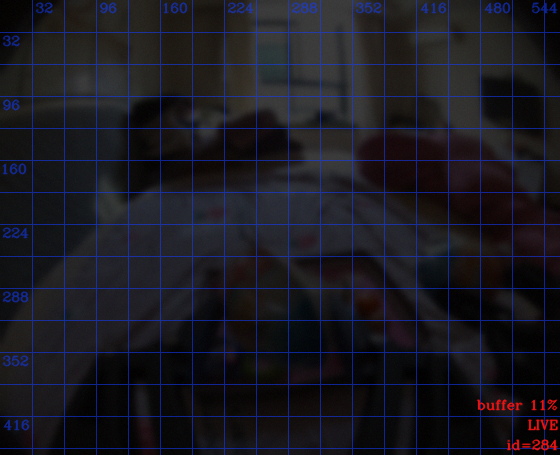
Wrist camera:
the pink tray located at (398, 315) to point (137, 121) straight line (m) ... 1.624
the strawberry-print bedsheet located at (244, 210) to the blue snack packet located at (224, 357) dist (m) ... 0.483
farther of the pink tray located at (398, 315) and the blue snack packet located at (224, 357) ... pink tray
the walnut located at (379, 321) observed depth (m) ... 0.251
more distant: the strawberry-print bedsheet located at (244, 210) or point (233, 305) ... strawberry-print bedsheet located at (244, 210)
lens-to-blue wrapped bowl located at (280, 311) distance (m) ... 0.085
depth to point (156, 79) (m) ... 1.616
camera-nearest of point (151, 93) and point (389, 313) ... point (389, 313)
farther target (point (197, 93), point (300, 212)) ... point (197, 93)
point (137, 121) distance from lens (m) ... 1.052
